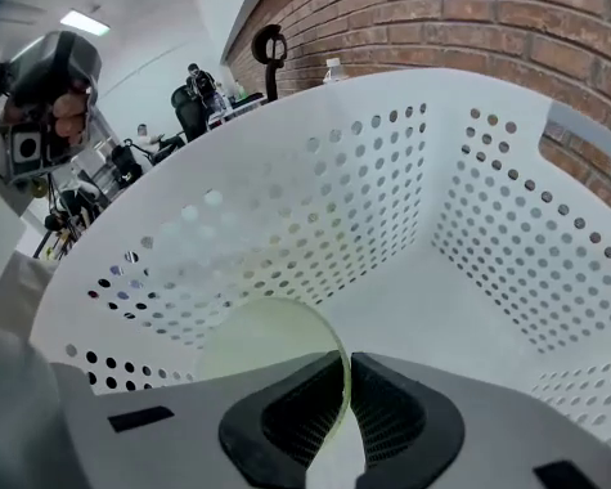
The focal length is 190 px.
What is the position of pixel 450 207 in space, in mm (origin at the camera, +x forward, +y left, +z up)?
(164, -147, 41)

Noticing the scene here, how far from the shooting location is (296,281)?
6.90 inches

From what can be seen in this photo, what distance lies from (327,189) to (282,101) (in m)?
0.062

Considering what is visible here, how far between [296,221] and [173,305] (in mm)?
111

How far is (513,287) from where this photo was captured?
0.118m

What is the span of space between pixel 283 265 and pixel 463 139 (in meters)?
0.184

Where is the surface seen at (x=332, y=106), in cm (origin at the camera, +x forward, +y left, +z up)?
(10.0, -1.2, 8.0)

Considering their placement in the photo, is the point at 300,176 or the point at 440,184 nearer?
the point at 300,176

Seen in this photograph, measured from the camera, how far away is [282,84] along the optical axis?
1.227 meters

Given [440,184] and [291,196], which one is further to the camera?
[440,184]

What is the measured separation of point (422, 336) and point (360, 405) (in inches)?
4.97

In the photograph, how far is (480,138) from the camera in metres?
0.103

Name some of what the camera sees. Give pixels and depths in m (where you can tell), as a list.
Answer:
- pale green translucent cup (256,344): 0.133 m
- basket walls (553,261)

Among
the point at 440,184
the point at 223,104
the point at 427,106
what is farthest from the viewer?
the point at 223,104

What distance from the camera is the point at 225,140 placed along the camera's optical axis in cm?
9.3

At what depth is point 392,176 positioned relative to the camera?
147 millimetres

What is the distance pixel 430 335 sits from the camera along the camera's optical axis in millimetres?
164

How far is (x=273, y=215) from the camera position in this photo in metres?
0.128
